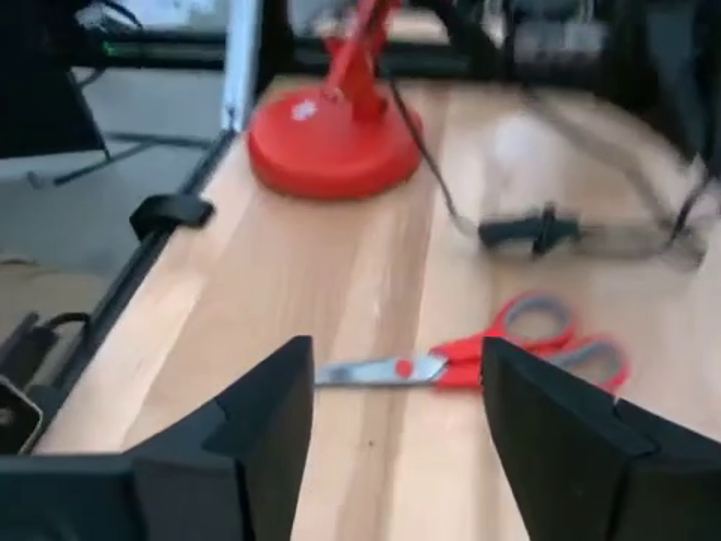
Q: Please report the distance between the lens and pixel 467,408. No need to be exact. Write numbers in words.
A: two hundred fifty-four millimetres
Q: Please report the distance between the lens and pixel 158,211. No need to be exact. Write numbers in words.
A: three hundred sixty millimetres
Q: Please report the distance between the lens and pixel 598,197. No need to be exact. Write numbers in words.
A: three hundred seventy millimetres
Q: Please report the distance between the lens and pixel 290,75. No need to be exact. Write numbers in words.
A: five hundred thirteen millimetres
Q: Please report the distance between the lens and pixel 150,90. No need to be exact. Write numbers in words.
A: two thousand four hundred eight millimetres
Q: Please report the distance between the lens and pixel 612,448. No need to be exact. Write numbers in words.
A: sixty-two millimetres
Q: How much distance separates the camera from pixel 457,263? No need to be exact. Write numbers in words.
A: three hundred twenty-six millimetres
